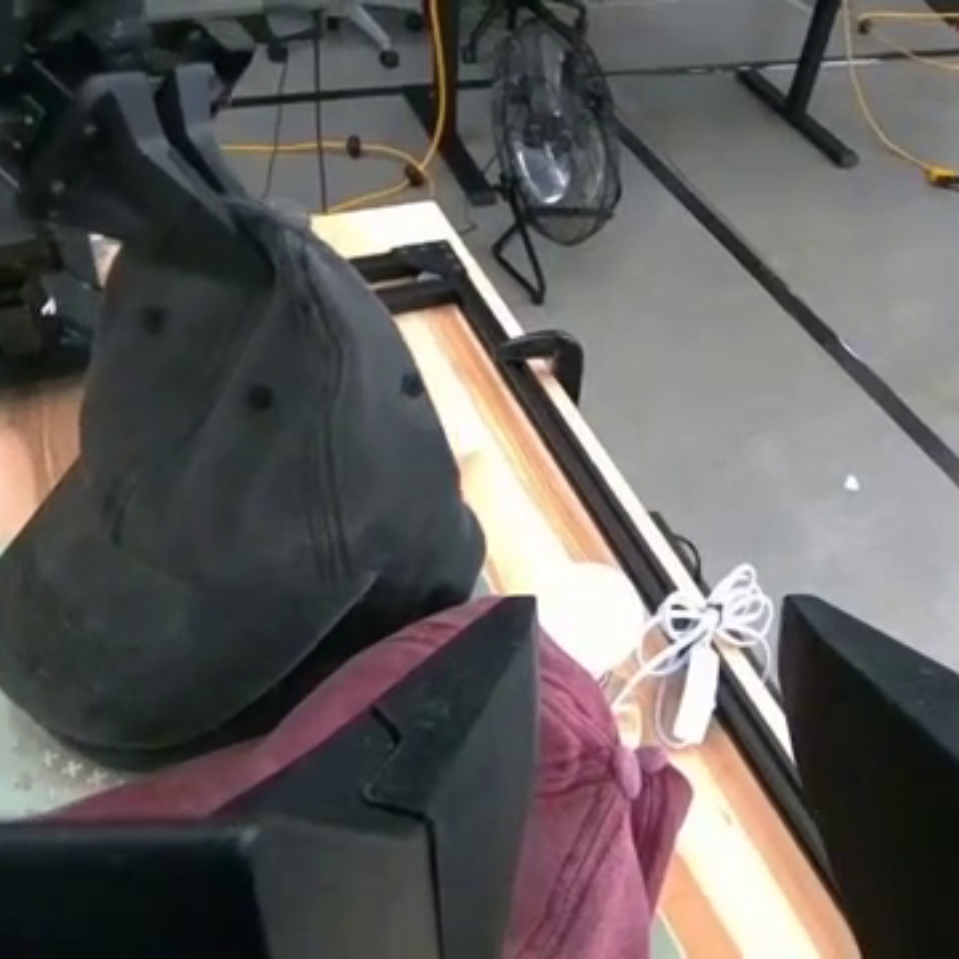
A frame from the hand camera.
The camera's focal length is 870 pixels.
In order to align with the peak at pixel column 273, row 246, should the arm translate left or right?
left

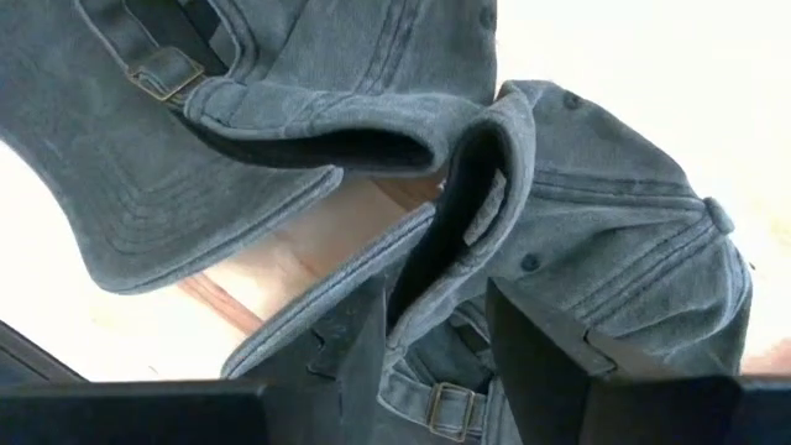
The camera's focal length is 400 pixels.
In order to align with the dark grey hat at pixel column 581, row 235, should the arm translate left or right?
right

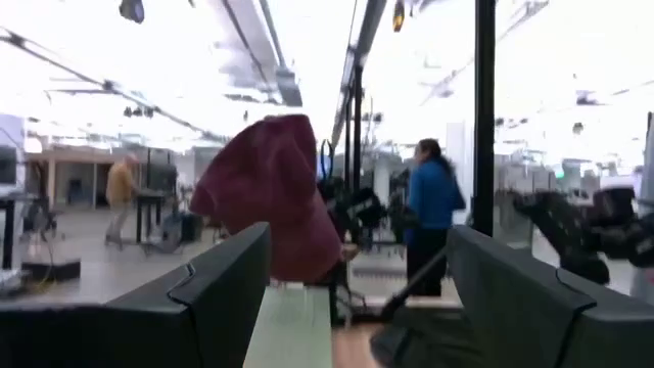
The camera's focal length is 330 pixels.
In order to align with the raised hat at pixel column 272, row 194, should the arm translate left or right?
left

